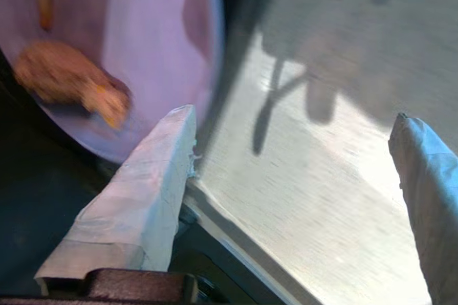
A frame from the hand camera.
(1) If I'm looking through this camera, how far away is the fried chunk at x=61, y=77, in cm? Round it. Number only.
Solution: 22
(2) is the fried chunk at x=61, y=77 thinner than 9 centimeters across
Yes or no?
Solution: Yes
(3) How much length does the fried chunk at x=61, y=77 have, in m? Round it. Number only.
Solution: 0.08
